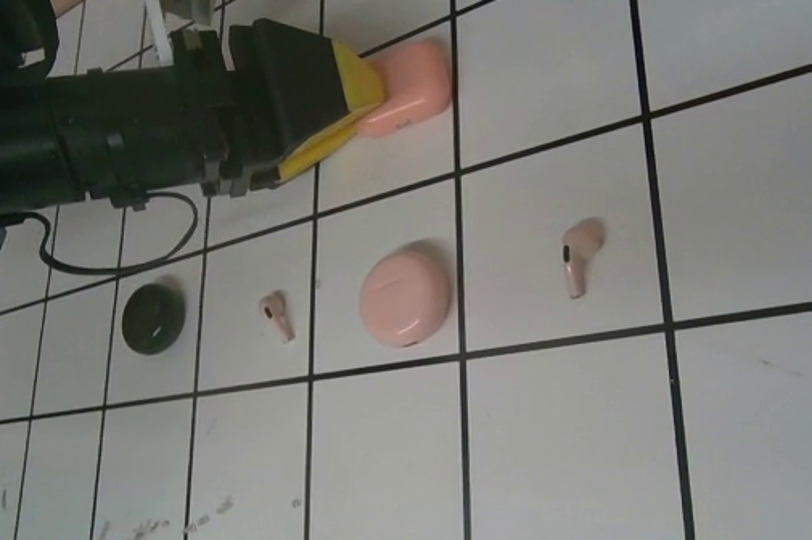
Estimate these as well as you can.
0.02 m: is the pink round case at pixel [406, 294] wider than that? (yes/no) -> yes
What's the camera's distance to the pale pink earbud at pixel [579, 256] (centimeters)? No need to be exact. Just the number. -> 29
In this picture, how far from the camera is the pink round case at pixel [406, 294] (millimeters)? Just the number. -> 317
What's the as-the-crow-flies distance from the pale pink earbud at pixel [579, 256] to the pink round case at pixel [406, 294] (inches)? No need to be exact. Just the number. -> 3
